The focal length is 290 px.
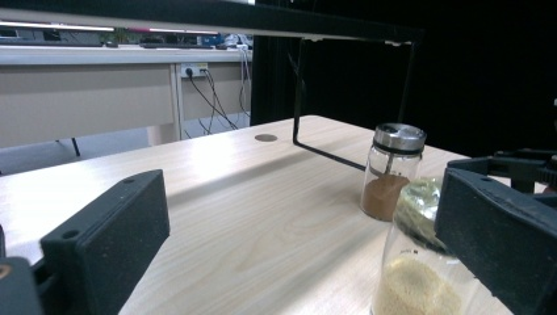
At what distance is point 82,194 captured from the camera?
366 millimetres

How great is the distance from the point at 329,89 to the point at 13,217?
1282 mm

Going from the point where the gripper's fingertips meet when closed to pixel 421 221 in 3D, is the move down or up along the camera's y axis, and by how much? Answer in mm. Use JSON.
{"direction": "down", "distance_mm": 30}

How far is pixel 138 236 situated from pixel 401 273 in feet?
0.57

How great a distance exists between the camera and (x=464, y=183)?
74 millimetres

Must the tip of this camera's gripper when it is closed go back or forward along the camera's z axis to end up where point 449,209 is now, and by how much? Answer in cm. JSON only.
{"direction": "back", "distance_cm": 3.3}

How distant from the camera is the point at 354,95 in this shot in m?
1.29

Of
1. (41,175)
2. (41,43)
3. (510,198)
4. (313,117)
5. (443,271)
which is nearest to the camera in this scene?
(510,198)

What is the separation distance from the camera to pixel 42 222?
310 millimetres

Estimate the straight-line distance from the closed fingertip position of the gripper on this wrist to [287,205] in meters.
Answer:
0.26

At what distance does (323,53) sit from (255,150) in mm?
1023

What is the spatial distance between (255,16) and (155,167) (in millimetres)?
337

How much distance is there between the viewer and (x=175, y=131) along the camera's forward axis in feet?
5.70

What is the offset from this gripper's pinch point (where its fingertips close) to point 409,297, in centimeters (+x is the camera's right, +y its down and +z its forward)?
(7.6, 8.4, 7.1)

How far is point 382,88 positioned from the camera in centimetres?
117.9

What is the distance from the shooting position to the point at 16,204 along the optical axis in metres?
0.34

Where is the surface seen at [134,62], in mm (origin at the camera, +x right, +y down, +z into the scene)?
(-741, -492, 1460)

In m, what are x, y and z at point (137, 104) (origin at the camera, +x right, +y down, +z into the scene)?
(-0.768, -0.291, 1.545)

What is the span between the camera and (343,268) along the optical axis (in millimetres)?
270

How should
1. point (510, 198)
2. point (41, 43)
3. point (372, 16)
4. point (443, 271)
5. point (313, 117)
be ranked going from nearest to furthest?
point (510, 198) < point (443, 271) < point (313, 117) < point (372, 16) < point (41, 43)

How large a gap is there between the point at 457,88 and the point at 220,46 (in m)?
1.47

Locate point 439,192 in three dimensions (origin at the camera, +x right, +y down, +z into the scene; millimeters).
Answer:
(100, 22, 177)

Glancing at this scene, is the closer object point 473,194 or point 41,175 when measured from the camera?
point 473,194

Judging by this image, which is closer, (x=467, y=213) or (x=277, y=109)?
(x=467, y=213)

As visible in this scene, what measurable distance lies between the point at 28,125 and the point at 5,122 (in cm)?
7.1

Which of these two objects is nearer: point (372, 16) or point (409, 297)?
point (409, 297)

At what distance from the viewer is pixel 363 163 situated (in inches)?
19.99
